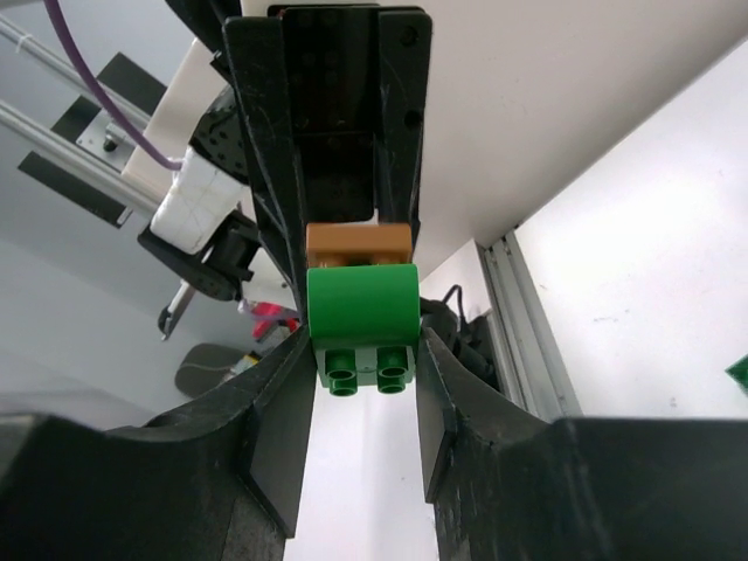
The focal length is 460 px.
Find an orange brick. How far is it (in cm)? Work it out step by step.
Position in the image: (359, 244)
Edge pixels: (306, 245), (411, 245)
Size in pixels = 411 − 306 = 105 px
Actual size ≈ 3.2 cm
Depth = focal length × actual size / size in pixels = 460 × 3.2 / 105 = 14.0 cm
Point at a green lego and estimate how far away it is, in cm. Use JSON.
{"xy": [364, 318], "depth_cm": 13.2}
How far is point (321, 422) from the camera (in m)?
0.929
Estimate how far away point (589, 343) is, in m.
0.514
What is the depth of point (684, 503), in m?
0.030
